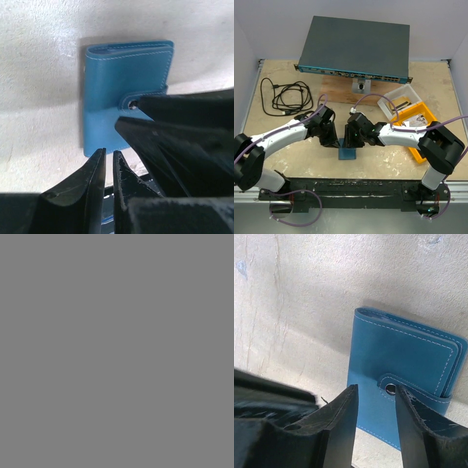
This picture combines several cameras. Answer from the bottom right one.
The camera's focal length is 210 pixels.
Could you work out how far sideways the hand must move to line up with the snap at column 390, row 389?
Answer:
Right: 0.011m
